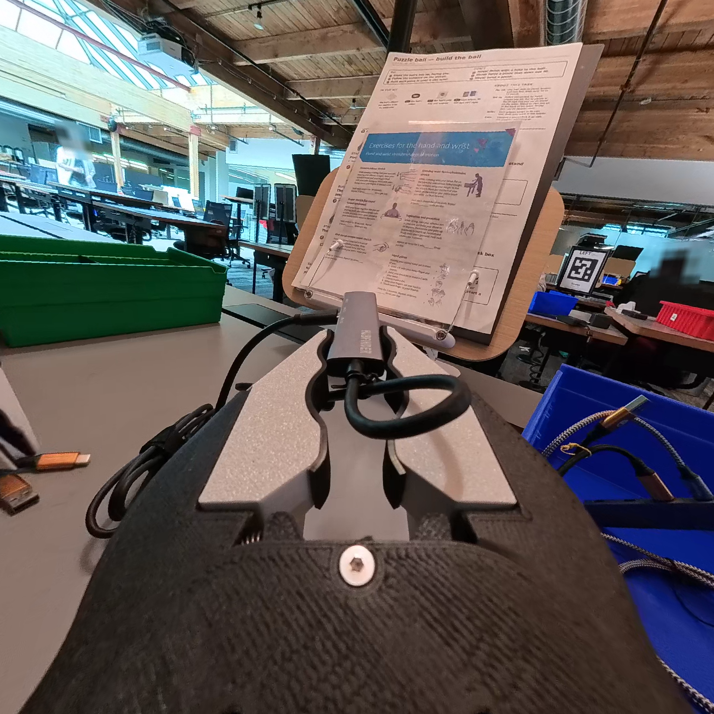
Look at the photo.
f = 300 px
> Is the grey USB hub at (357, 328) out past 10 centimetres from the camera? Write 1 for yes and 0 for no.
1
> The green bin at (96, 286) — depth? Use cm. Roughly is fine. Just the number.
38
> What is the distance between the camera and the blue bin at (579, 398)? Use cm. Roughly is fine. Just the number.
32
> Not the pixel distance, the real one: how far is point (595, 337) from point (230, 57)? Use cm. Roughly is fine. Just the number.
672
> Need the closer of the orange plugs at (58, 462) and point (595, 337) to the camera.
orange plugs at (58, 462)
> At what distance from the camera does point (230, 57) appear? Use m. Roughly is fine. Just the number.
4.86
